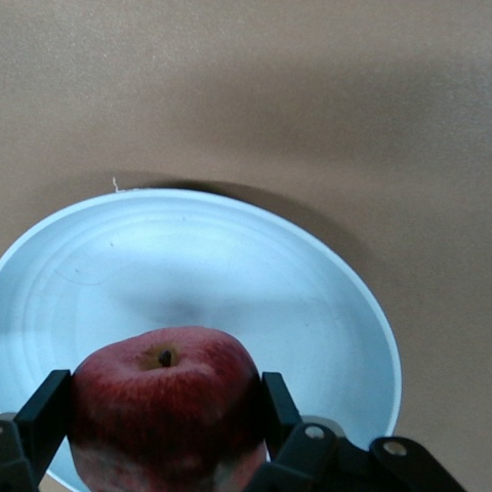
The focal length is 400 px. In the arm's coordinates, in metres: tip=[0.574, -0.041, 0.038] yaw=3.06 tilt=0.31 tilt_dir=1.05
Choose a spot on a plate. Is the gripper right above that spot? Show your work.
Plate: pixel (188, 273)
Going straight down, the gripper lands at: (181, 343)
Offset right in the image ≈ 0.005 m
Offset up in the image ≈ 0.043 m
Image right, in the arm's axes = (cos(yaw), sin(yaw)) = (cos(3.06), sin(3.06)) = (-0.997, 0.082)
Image up, in the arm's axes = (-sin(yaw), cos(yaw)) = (-0.082, -0.997)
Move = offset right · image right + offset up · image up = 0.005 · (-0.997, 0.082) + 0.043 · (-0.082, -0.997) = (-0.009, -0.042) m
New position = tip + move = (0.574, -0.041) + (-0.009, -0.042) = (0.565, -0.083) m
Length of the move = √((-0.009)² + (-0.042)²) = 0.043 m
Lined up (within 0.02 m)? 0.043 ≥ 0.02, so no
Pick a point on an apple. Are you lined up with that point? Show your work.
Apple: pixel (164, 405)
Going straight down, the gripper lands at: (181, 343)
Offset right in the image ≈ 0.006 m (as if seen from straight overhead; perspective puts the point's pixel left of the landing spot)
Offset up in the image ≈ 0.027 m (as if seen from straight overhead; perspective puts the point's pixel below the landing spot)
Image right, in the arm's axes = (cos(yaw), sin(yaw)) = (cos(3.06), sin(3.06)) = (-0.997, 0.082)
Image up, in the arm's axes = (-sin(yaw), cos(yaw)) = (-0.082, -0.997)
Move = offset right · image right + offset up · image up = 0.006 · (-0.997, 0.082) + 0.027 · (-0.082, -0.997) = (-0.008, -0.026) m
New position = tip + move = (0.574, -0.041) + (-0.008, -0.026) = (0.566, -0.067) m
Length of the move = √((-0.008)² + (-0.026)²) = 0.027 m
Lined up (within 0.02 m)? 0.027 ≥ 0.02, so no
